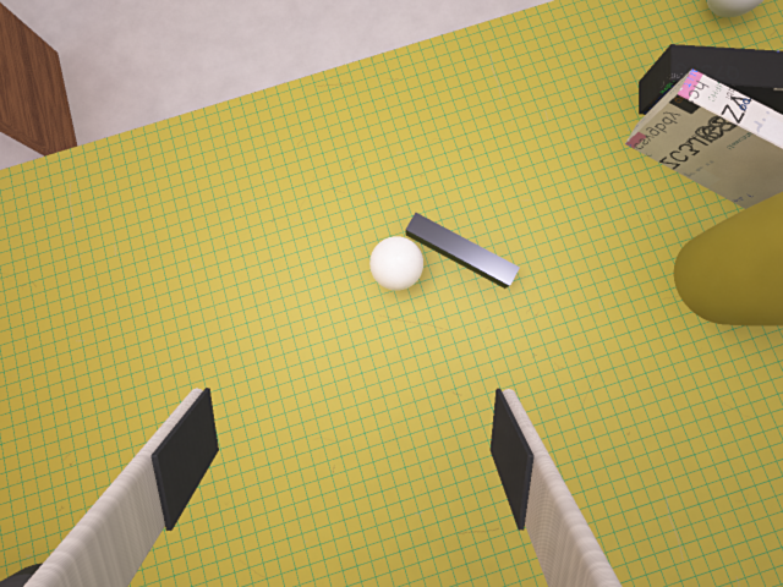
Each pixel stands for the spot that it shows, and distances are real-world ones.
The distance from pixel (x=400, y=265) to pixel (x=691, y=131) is 0.24 metres.
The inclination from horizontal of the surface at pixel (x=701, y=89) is 0 deg.
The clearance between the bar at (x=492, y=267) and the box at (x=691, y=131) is 0.15 metres.
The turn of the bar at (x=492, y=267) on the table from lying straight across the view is 30 deg.
